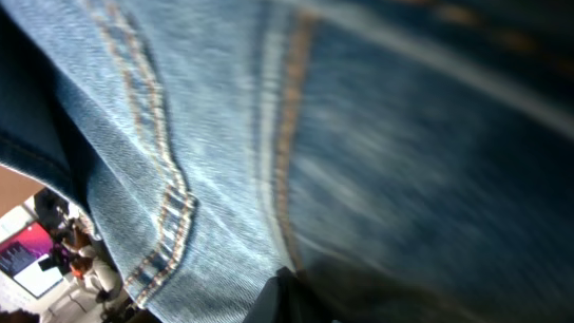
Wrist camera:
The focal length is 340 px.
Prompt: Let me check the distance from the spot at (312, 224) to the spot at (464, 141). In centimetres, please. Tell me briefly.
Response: Close to 3.8 centimetres.

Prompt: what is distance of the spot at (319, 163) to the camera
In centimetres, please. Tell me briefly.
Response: The depth is 7.4 centimetres.

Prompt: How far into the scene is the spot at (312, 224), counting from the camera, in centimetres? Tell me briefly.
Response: 8.1 centimetres from the camera.

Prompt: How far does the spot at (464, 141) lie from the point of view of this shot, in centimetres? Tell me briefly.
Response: The camera is 5.7 centimetres from the spot at (464, 141).

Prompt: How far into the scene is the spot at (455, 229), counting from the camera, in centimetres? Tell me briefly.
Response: Close to 6.3 centimetres.

